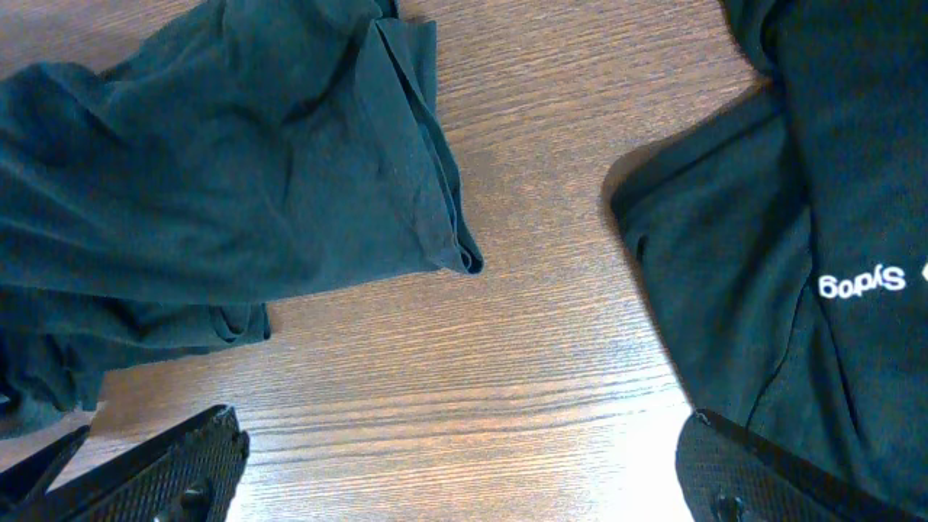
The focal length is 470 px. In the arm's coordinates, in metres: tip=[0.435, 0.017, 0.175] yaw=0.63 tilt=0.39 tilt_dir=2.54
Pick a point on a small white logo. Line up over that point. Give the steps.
Small white logo: at (888, 277)
Going straight down, the gripper lands at: (503, 300)
Offset right in the picture ≈ 0.193 m
Offset up in the picture ≈ 0.018 m
Picture right, in the arm's axes = (cos(yaw), sin(yaw)) = (cos(0.63), sin(0.63)) = (0.808, 0.589)
Picture up, in the arm's axes = (-sin(yaw), cos(yaw)) = (-0.589, 0.808)
Move = offset right × picture right + offset up × picture up = 0.193 × (0.808, 0.589) + 0.018 × (-0.589, 0.808) = (0.145, 0.128) m
New position = tip + move = (0.435, 0.017) + (0.145, 0.128) = (0.580, 0.145) m
Length of the move = √(0.145² + 0.128²) = 0.193 m
Lined up before the move (within 0.02 m)? 0.193 ≥ 0.02, so no
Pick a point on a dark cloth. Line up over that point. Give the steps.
Dark cloth: at (229, 174)
Going straight down, the gripper lands at: (503, 300)
Offset right in the picture ≈ -0.159 m
Offset up in the picture ≈ 0.072 m
Picture right, in the arm's axes = (cos(yaw), sin(yaw)) = (cos(0.63), sin(0.63)) = (0.808, 0.589)
Picture up, in the arm's axes = (-sin(yaw), cos(yaw)) = (-0.589, 0.808)
Move = offset right × picture right + offset up × picture up = -0.159 × (0.808, 0.589) + 0.072 × (-0.589, 0.808) = (-0.171, -0.035) m
New position = tip + move = (0.435, 0.017) + (-0.171, -0.035) = (0.264, -0.018) m
Length of the move = √((-0.171)² + (-0.035)²) = 0.175 m
Lined up before the move (within 0.02 m)? 0.175 ≥ 0.02, so no
